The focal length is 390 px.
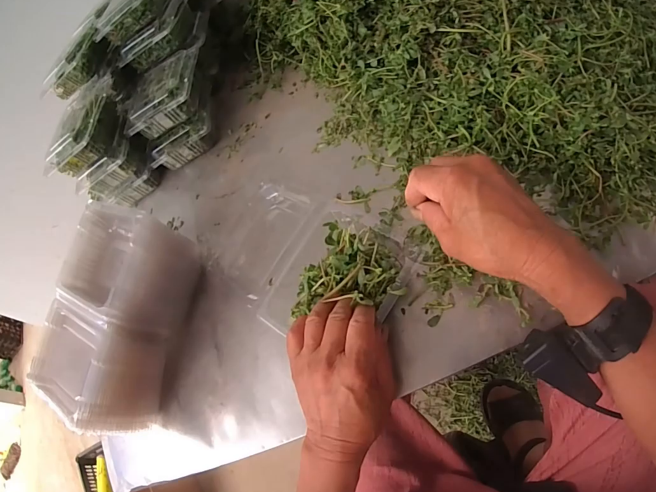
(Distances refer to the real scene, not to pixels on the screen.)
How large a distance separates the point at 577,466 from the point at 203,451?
1.304 ft

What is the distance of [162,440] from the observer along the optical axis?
408 mm

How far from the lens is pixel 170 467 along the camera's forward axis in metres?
0.39

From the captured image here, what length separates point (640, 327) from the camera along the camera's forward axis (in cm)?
18.4

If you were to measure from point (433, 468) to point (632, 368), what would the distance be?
12.87 inches

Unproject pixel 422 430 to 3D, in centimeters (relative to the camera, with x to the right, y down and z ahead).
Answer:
(11.7, 24.1, 46.2)

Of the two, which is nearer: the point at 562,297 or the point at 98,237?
the point at 562,297

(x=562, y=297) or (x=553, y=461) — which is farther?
(x=553, y=461)

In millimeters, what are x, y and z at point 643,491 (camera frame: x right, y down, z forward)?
(282, 224, 218)

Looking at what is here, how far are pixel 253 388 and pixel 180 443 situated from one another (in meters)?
0.13

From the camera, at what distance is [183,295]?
46.4cm

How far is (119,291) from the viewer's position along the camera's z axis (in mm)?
348

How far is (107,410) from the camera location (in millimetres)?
343

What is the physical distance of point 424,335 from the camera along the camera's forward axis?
346mm

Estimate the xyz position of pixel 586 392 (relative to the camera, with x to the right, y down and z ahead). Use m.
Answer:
(0.184, 0.103, 0.221)

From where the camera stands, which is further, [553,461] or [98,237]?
[98,237]

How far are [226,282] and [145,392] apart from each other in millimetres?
159

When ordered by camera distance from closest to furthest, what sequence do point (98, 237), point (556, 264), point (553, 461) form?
point (556, 264) < point (553, 461) < point (98, 237)

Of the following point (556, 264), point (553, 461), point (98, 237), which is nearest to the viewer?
point (556, 264)

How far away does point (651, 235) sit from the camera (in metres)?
0.29

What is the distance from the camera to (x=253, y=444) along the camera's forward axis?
0.36 metres

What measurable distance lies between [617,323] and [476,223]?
0.11 meters

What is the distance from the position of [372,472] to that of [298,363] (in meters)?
0.23
